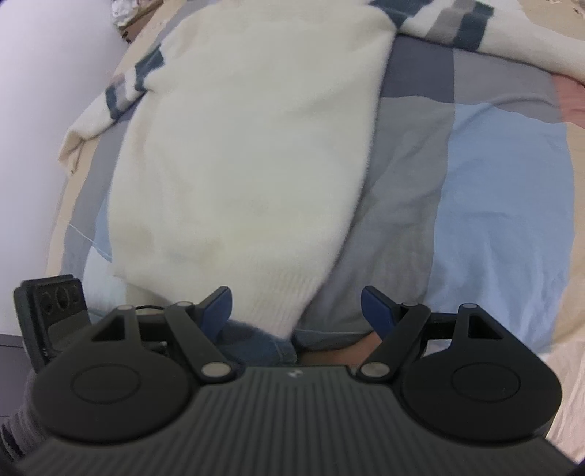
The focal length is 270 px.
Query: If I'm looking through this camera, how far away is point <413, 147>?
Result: The depth is 9.5 in.
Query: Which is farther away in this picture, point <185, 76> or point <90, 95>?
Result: Point <90, 95> is more distant.
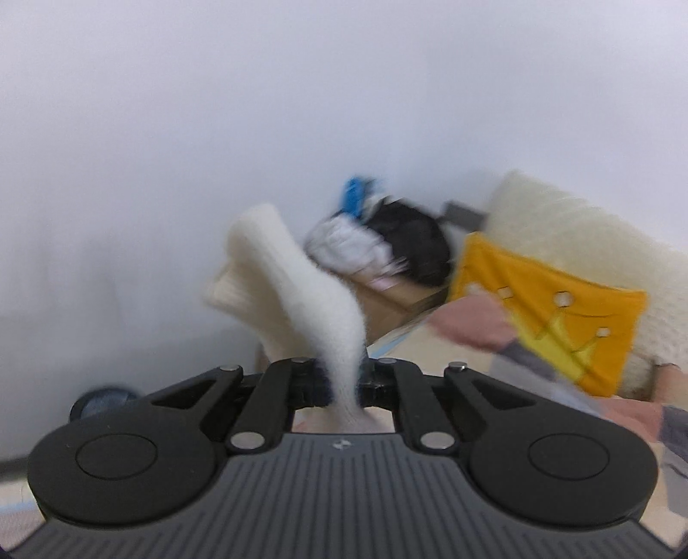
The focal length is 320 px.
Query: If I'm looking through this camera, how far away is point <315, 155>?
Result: The depth is 38.1 in.
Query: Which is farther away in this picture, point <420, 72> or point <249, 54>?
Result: Point <420, 72> is more distant.
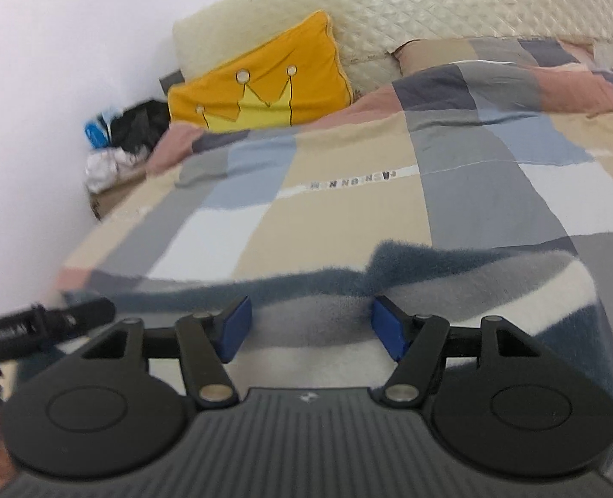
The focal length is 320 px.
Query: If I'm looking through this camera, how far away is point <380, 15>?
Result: The depth is 30.9 in.
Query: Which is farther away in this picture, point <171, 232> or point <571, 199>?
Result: Point <171, 232> is more distant.
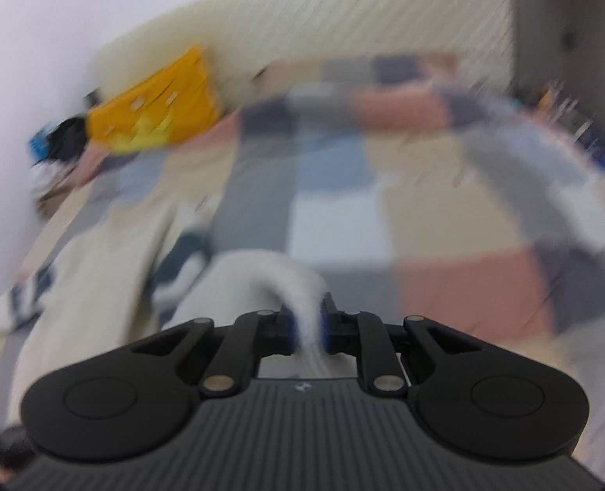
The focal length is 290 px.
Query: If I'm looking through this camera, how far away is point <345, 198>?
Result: The depth is 22.3 in.
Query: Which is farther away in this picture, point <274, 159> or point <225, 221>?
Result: Point <274, 159> is more distant.
